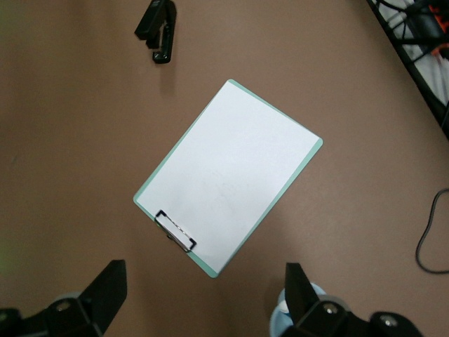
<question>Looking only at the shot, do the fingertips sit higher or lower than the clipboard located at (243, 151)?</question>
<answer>Lower</answer>
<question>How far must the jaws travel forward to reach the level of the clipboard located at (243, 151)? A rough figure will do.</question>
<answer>14 inches</answer>
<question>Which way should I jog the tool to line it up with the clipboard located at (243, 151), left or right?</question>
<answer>Right</answer>
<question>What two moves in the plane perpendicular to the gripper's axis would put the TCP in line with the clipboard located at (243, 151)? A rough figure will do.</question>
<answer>2 inches right, then 2 inches up</answer>
